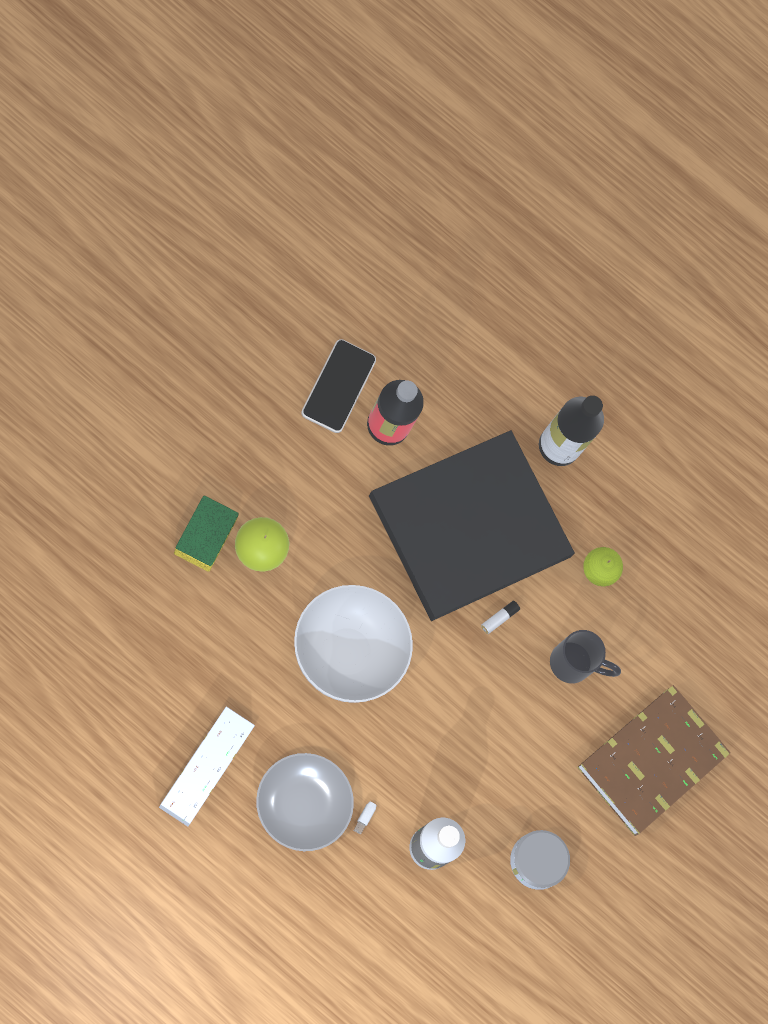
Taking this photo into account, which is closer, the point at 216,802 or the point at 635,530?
the point at 216,802

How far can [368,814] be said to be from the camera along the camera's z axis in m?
3.082

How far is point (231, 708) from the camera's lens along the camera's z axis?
3104mm

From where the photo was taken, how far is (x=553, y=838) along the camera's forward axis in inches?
121.97

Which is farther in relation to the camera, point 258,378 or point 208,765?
point 258,378

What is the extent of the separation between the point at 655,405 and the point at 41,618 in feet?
3.398

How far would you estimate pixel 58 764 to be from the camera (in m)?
3.038

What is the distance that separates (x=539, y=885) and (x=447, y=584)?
0.472m

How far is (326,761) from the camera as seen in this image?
3.074m

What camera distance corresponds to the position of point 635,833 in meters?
3.152

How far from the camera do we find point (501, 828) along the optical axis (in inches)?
123.01

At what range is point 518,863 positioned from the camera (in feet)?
10.100

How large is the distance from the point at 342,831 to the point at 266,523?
0.470 metres

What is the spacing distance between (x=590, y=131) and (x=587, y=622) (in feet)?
2.757

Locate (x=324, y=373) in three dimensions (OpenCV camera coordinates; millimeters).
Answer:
(-93, -217, 3266)

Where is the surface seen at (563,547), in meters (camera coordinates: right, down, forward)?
(0.278, 0.055, 3.231)

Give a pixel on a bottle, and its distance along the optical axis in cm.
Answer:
[437, 843], 298.0 cm

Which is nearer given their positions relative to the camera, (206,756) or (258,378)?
(206,756)
